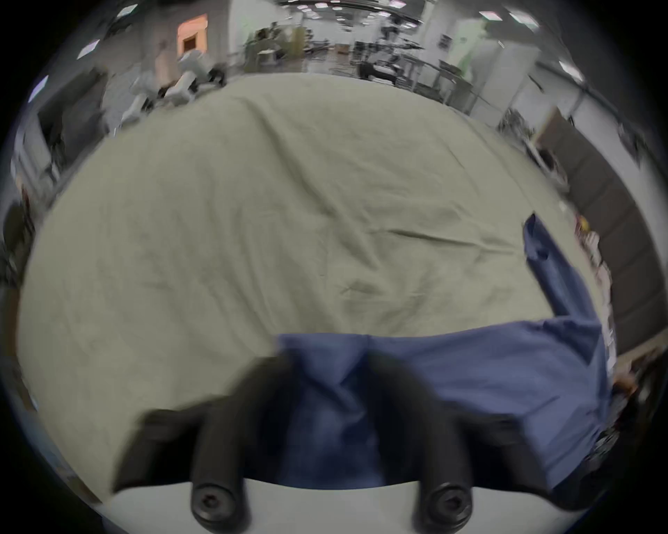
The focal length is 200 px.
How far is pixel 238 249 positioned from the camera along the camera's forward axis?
0.121 metres

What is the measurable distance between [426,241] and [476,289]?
0.187ft

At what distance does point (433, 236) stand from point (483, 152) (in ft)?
1.193

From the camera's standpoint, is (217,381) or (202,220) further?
(202,220)

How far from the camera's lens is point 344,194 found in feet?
0.511

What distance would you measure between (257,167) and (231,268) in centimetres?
10.5

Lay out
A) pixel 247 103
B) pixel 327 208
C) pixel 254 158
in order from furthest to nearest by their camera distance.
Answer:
pixel 247 103
pixel 254 158
pixel 327 208

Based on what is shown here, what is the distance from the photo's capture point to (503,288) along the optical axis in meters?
0.136

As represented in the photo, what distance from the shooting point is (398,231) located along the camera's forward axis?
0.145 m

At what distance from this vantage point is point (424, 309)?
4.66 inches

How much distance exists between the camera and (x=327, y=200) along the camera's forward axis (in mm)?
150

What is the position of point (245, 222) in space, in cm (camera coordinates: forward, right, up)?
(13.2, -6.4, 3.3)

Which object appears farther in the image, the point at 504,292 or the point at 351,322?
the point at 504,292

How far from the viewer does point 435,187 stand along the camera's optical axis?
0.184 metres

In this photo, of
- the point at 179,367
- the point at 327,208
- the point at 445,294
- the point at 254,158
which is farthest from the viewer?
the point at 254,158

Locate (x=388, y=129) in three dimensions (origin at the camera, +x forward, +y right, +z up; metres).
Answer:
(0.242, 0.081, 0.208)

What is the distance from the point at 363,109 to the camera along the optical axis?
278 mm

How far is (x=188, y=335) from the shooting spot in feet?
0.303

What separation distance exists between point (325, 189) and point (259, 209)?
56 millimetres

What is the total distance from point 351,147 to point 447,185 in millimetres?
119

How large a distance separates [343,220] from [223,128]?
0.762 feet

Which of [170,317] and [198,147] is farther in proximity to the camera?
[198,147]

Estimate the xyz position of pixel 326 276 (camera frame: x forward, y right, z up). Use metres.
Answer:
(0.120, -0.005, -0.005)
